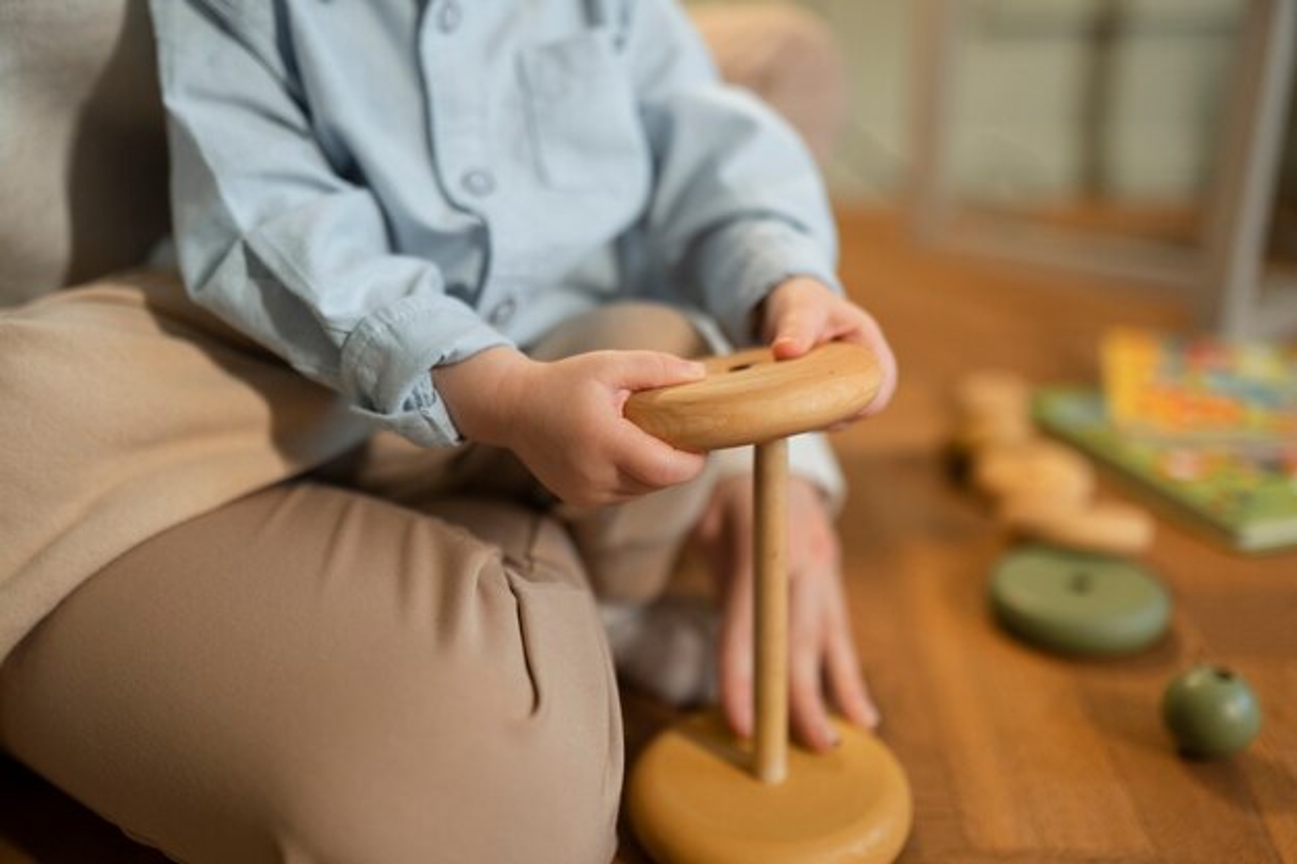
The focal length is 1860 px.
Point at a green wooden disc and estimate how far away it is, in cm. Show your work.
Position in the image: (1078, 601)
Edges: (991, 585), (1169, 618)
Span in the image = sqrt((1169 - 991)^2 + (618 - 585)^2) = 181 px
Real span: about 8.5 cm
Depth = focal length * real span / span in the image = 1860 * 8.5 / 181 = 87.3 cm
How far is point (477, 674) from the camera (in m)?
0.668
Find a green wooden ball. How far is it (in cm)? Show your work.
Position in the image: (1211, 711)
Edges: (1167, 690), (1256, 732)
Span in the image = sqrt((1256 - 1167)^2 + (732 - 690)^2) = 98 px
Real span: about 4.1 cm
Depth = focal length * real span / span in the image = 1860 * 4.1 / 98 = 77.8 cm
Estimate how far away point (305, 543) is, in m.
0.713
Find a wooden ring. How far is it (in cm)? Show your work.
Position in the image: (759, 398)
Edges: (628, 419), (881, 373)
Span in the image = sqrt((881 - 628)^2 + (419 - 373)^2) = 257 px
Real span: about 8.8 cm
Depth = focal length * real span / span in the image = 1860 * 8.8 / 257 = 63.7 cm
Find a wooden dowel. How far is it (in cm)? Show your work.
Position in the image: (769, 612)
Edges: (769, 442), (769, 782)
Span in the image = 782 - 442 = 340 px
Real span: about 12.9 cm
Depth = focal length * real span / span in the image = 1860 * 12.9 / 340 = 70.6 cm
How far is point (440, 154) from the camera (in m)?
0.771
